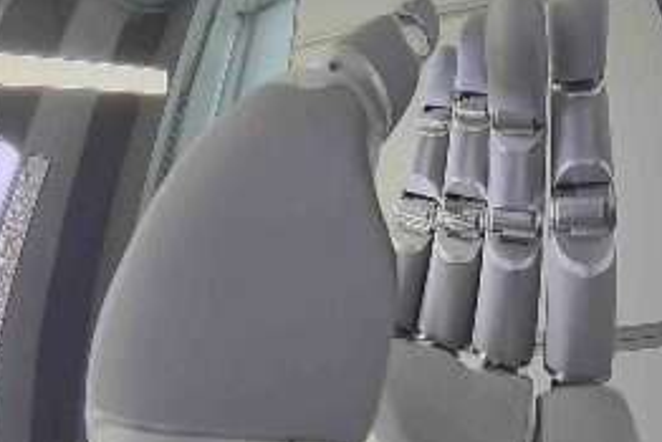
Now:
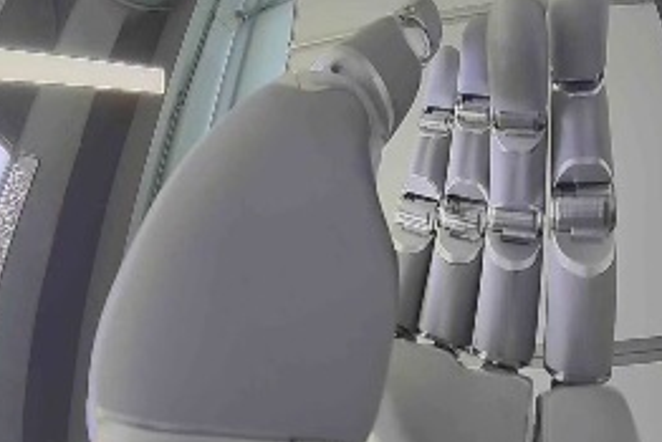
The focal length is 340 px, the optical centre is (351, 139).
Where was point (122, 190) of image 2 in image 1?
[126, 192]
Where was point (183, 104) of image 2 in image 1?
[185, 104]
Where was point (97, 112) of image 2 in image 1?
[99, 114]
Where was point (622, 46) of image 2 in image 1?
[621, 36]
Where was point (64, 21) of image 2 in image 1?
[65, 24]
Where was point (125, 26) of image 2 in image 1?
[126, 28]
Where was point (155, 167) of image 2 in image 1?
[159, 168]
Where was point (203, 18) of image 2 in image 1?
[204, 19]
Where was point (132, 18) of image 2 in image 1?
[133, 20]
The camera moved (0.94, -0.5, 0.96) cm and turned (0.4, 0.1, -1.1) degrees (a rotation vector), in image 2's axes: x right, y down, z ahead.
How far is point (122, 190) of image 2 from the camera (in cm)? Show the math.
Same point in image 1: (126, 192)
Lens distortion: too large to triangulate
Depth by eye ~ 134.4 cm
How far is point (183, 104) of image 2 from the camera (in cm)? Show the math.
Same point in image 1: (185, 104)
Lens distortion: too large to triangulate
Depth by eye ~ 157.5 cm
